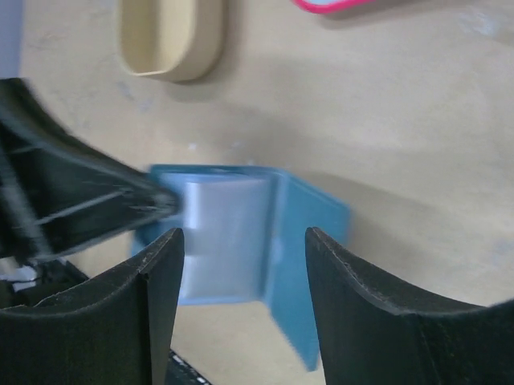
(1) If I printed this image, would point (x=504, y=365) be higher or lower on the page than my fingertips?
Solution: Point (x=504, y=365) is lower in the image.
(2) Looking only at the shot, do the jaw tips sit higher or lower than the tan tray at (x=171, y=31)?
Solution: The jaw tips are lower in the shot.
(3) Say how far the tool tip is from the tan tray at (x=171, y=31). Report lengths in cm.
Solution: 27.7 cm from the fingertips.
